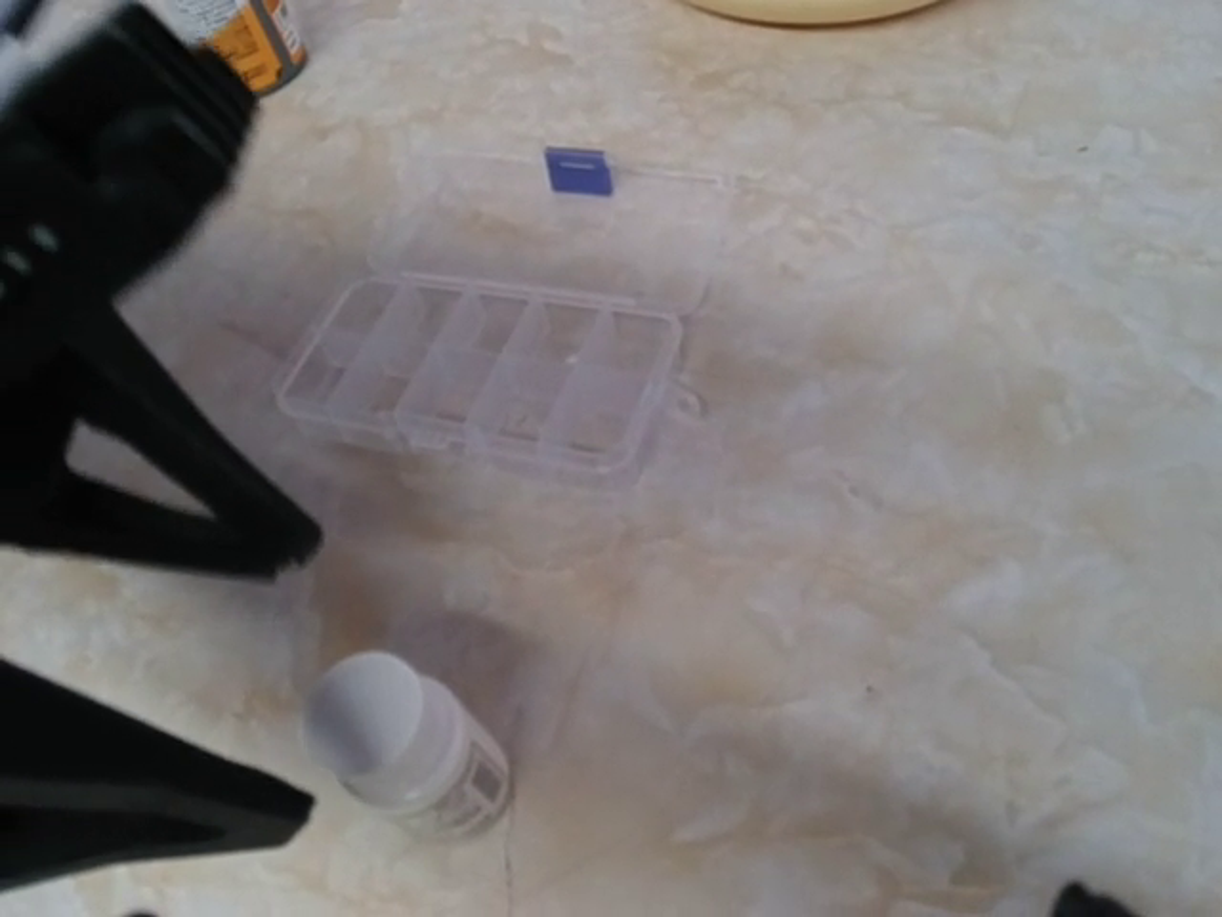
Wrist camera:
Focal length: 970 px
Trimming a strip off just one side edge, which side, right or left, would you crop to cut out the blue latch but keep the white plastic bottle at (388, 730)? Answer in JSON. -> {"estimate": "right"}
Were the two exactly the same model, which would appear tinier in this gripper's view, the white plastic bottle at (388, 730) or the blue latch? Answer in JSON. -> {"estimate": "the blue latch"}
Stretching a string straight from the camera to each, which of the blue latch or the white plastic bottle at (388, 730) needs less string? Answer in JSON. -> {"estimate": "the white plastic bottle"}
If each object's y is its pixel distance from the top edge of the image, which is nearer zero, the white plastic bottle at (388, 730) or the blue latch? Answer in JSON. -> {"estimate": "the blue latch"}
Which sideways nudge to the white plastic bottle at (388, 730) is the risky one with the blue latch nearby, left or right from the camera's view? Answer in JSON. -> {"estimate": "right"}
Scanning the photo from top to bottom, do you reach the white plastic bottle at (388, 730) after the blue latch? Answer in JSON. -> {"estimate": "yes"}
